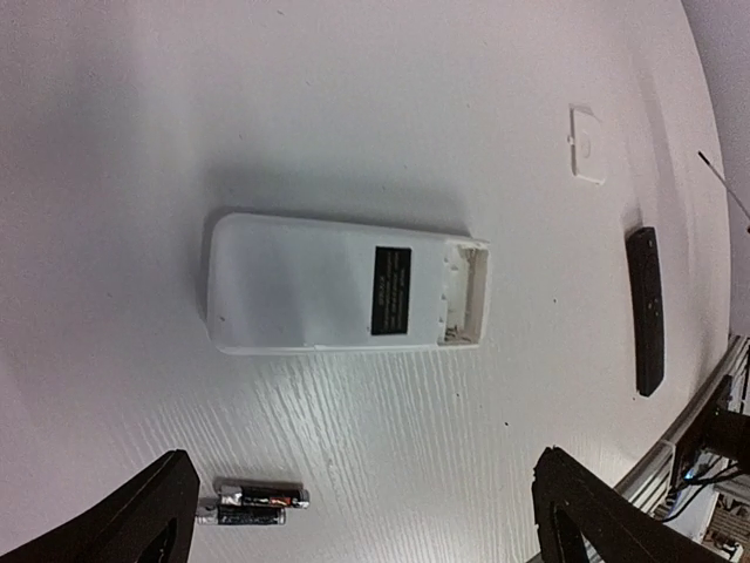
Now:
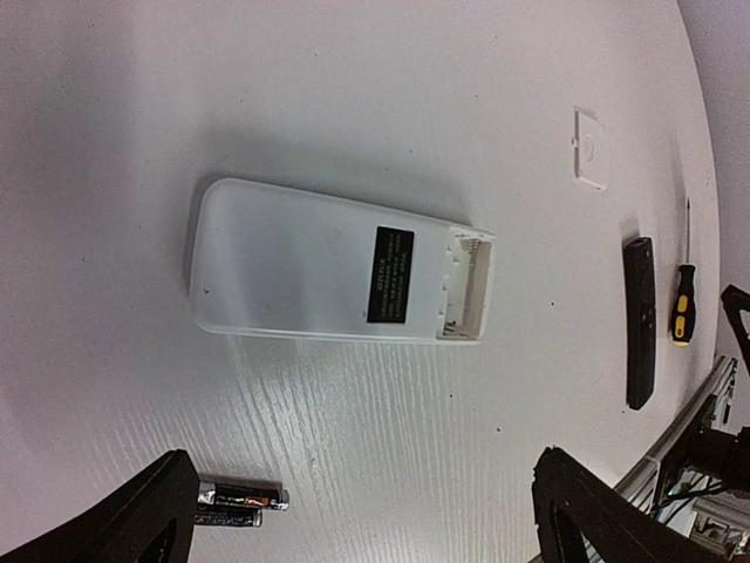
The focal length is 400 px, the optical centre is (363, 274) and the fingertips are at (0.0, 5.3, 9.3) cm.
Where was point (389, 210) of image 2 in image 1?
[387, 230]
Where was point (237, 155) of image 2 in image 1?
[241, 189]
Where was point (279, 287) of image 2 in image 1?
[288, 311]
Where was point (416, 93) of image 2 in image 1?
[409, 109]
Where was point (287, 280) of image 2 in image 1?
[294, 303]
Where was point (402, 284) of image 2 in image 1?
[402, 298]
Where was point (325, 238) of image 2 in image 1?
[327, 262]
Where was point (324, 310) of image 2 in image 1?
[330, 327]
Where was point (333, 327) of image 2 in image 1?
[340, 342]
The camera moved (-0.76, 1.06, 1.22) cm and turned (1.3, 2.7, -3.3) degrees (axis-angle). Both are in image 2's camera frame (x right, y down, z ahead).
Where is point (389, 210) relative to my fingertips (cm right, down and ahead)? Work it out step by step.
Match in image 1: (387, 230)
Lens distortion: small
Corrected for the turn = (387, 230) rotated by (-1.3, -2.7, 3.3) degrees = (370, 240)
Shift in y = 240 - 210 = 30 px
Pixels from centre = 240 - 274 = -34 px
Depth = (focal length × move down - pixels from centre × move ahead) / shift = (400 × 1.06 - (-34) × 1.22) / 30 = (424 - (-41.48)) / 30 = 465.48 / 30 = 15.5 cm
Right of the camera = (x - centre x) × depth / focal length = (389 - 363) × 15.5 / 400 = 1.0 cm
Down from the camera = (y - centre y) × depth / focal length = (210 - 274) × 15.5 / 400 = -2.5 cm
From the fingertips = (right, down, depth) - fingertips = (1.0, -2.5, 15.5) - (0.0, 5.3, 9.3) = (1.0, -7.8, 6.2) cm
Between the fingers? no
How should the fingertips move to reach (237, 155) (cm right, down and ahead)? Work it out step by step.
Match in image 1: (241, 189)
Lens distortion: small
Corrected for the turn = (241, 189) rotated by (-1.3, -2.7, 3.3) degrees = (226, 190)
Shift in y = 190 - 155 = 35 px
Pixels from centre = 190 - 274 = -84 px
Depth = (focal length × move down - pixels from centre × move ahead) / shift = (400 × 1.06 - (-84) × 1.22) / 35 = (424 - (-102.48)) / 35 = 526.48 / 35 = 15.0 cm
Right of the camera ≈ -5.1 cm
Down from the camera ≈ -4.7 cm
From the fingertips = (right, down, depth) - fingertips = (-5.1, -4.7, 15.0) - (0.0, 5.3, 9.3) = (-5.1, -10.0, 5.7) cm
Between the fingers? no
